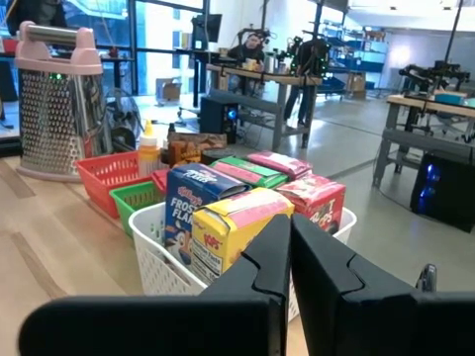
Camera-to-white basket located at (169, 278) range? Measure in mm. 253 mm
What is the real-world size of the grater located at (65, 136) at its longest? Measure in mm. 250 mm
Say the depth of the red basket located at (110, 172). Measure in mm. 502 mm
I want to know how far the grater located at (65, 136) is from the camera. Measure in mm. 532 mm
